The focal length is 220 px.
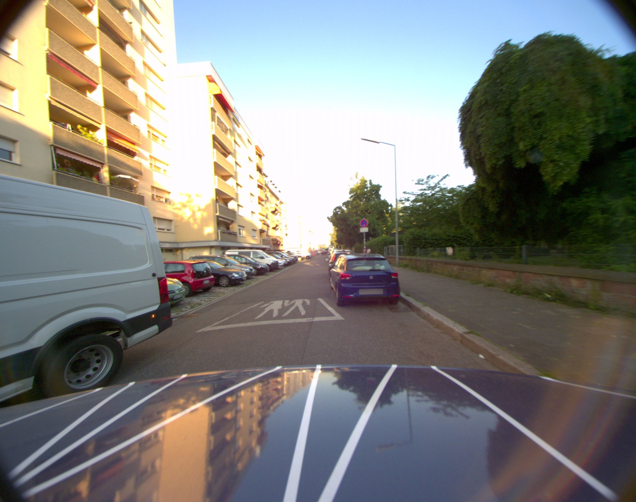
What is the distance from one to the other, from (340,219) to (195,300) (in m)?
30.2

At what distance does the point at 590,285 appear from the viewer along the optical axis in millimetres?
4139

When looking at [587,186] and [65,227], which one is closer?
[65,227]

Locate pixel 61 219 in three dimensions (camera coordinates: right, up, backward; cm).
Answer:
(-308, 41, -267)

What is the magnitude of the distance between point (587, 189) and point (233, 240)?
26.1m

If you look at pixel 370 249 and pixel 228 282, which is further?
pixel 370 249

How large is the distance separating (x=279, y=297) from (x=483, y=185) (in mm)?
7188

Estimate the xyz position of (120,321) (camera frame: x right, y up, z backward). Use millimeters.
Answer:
(-2734, -938, -3075)

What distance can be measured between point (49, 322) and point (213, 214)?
71.1 ft

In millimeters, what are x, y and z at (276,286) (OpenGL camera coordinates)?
(-2192, -1700, -11570)

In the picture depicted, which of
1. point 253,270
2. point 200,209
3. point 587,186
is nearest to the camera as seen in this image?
point 587,186

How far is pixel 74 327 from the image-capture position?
8.54 feet

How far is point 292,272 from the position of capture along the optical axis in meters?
18.9

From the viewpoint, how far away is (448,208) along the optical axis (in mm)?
14339

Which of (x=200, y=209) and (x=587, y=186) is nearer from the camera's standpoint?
(x=587, y=186)

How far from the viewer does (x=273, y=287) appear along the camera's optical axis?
450 inches

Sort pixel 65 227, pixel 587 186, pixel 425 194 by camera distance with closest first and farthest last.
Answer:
pixel 65 227, pixel 587 186, pixel 425 194

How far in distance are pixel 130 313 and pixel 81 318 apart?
1.89ft

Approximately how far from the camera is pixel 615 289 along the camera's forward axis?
3.78 m

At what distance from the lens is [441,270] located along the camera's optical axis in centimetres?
979

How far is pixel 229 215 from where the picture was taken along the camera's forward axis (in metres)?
24.9

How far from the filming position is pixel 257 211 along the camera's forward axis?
1424 inches

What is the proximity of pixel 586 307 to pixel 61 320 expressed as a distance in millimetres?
8117
